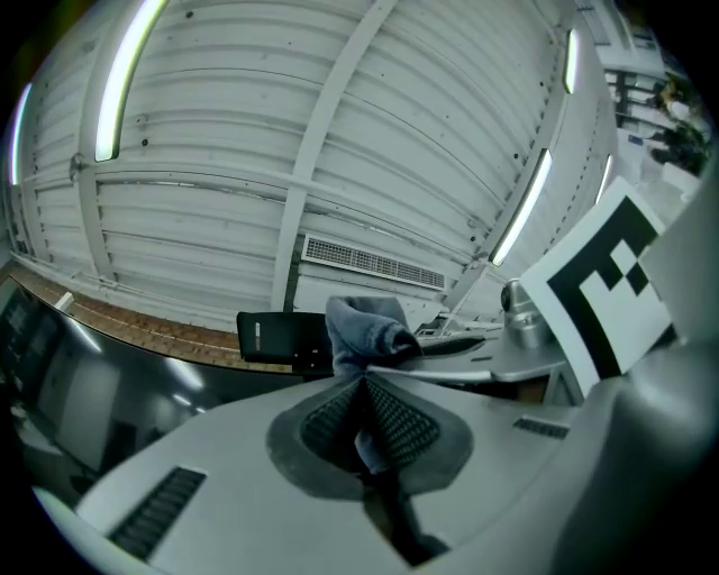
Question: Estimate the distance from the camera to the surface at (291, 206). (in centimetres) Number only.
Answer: 86

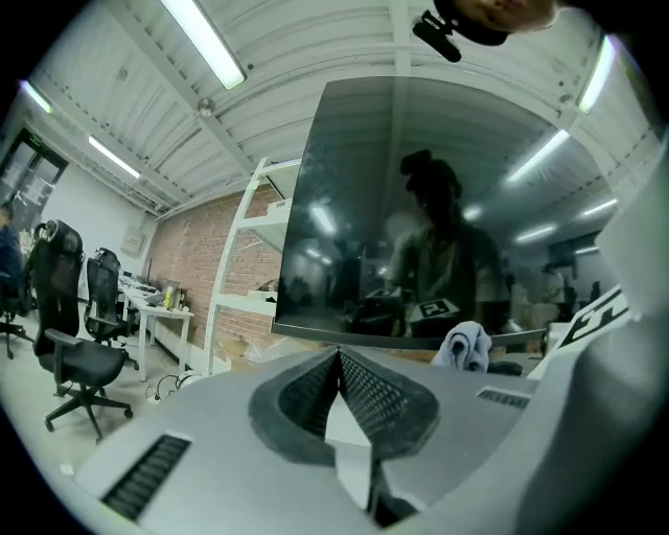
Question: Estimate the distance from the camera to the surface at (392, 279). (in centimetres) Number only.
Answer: 17

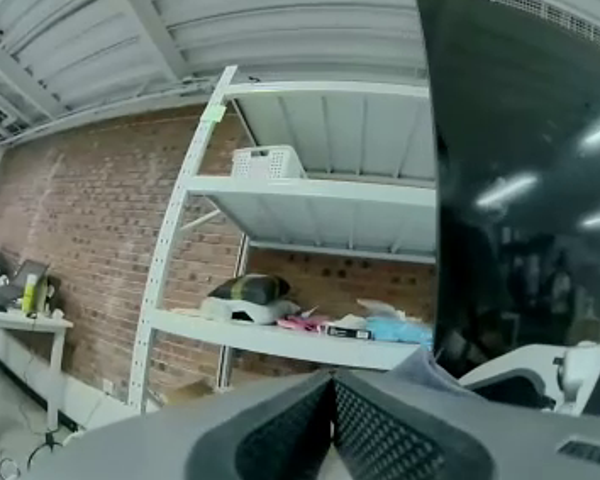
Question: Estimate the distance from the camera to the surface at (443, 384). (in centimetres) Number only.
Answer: 15

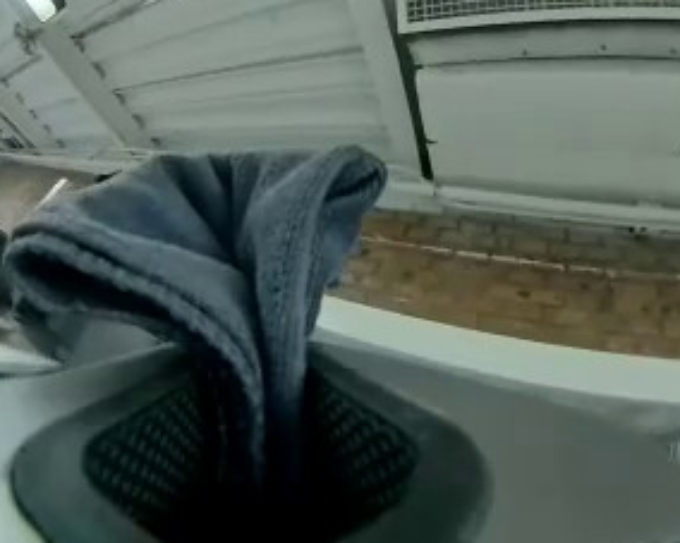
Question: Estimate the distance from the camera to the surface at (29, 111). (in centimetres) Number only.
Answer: 275

